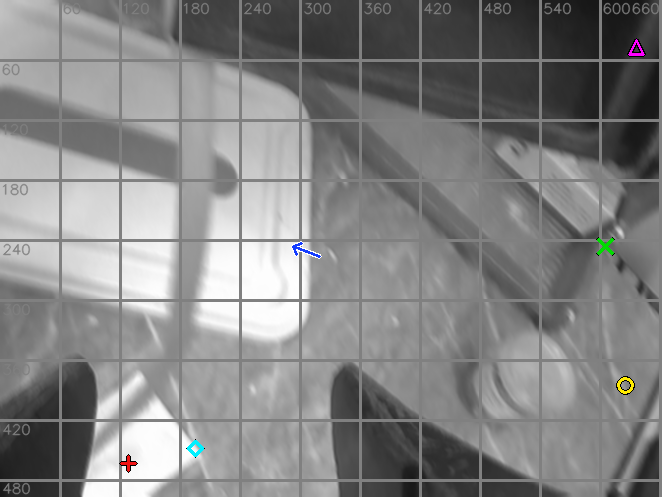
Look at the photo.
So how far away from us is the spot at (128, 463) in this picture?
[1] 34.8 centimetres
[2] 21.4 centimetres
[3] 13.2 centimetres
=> [1]
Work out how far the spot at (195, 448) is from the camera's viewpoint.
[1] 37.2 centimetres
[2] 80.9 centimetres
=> [1]
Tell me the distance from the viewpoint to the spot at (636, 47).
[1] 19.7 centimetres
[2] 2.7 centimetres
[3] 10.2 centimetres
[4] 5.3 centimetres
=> [3]
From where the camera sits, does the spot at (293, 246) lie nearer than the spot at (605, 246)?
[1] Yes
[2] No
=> [1]
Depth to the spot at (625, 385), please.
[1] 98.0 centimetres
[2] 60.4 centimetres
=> [2]
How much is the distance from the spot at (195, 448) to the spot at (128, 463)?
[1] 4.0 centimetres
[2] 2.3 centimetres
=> [1]
